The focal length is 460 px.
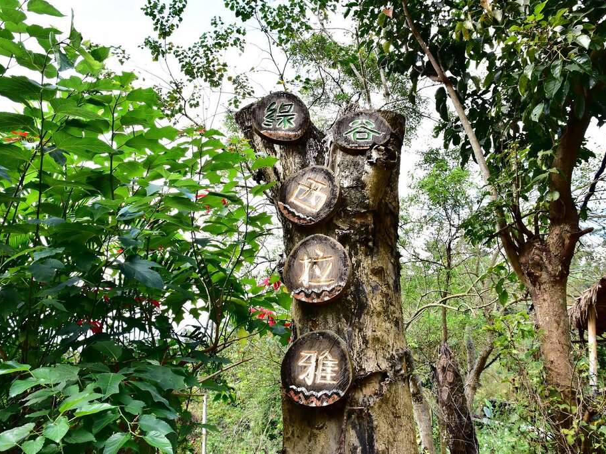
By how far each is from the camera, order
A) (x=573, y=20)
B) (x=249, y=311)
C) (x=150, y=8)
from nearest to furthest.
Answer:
(x=249, y=311)
(x=573, y=20)
(x=150, y=8)

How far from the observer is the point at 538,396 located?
114 inches

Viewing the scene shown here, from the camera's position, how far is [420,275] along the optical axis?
22.9 feet

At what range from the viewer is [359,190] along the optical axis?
6.06 ft

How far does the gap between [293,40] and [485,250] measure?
477 cm

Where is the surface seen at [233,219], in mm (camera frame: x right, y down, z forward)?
(-205, -23, 1342)

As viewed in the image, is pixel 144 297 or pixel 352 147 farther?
pixel 352 147

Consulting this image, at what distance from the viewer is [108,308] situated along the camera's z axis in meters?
1.22

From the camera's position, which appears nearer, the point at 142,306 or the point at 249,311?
the point at 142,306

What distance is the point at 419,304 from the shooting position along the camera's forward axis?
6.12 m

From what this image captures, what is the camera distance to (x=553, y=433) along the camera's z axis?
281 cm

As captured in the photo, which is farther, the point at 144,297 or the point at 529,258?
the point at 529,258

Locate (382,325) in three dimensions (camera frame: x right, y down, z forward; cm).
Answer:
(30, 37, 169)

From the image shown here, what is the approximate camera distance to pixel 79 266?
0.97 meters

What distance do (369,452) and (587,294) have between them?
124 inches

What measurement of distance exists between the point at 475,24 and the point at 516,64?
406 mm

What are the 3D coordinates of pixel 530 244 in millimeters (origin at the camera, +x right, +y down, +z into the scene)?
(1592, 126, 3183)

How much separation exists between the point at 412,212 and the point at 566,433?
4571 millimetres

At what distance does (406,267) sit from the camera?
7.09 metres

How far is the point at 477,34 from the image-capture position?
309cm

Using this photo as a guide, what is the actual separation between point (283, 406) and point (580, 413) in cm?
203

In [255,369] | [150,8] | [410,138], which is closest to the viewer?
[150,8]

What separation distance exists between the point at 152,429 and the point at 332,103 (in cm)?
654
